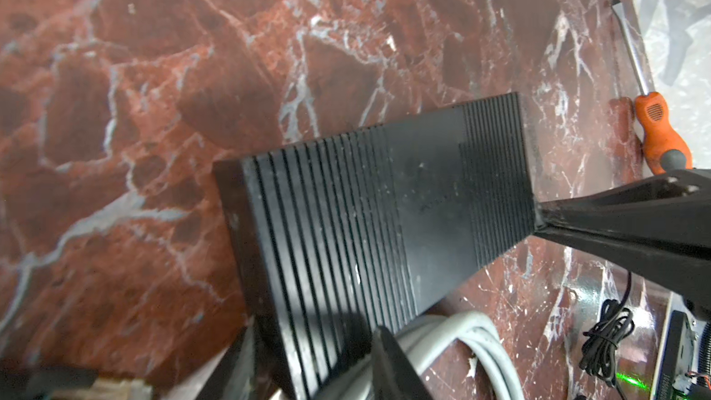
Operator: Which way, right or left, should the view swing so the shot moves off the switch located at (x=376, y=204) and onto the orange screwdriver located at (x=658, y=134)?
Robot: right
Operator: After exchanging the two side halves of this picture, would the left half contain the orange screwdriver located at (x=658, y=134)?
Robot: yes
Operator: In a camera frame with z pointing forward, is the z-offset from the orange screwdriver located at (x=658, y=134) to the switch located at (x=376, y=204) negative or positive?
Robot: negative
